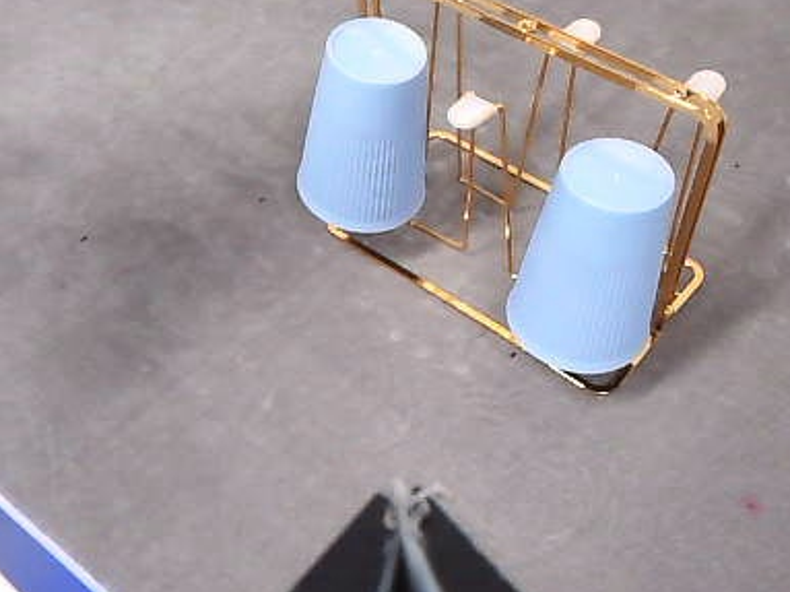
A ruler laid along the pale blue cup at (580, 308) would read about 0.13 m.
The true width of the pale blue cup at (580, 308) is 0.07 m.
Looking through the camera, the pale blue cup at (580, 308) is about 0.48 m away.
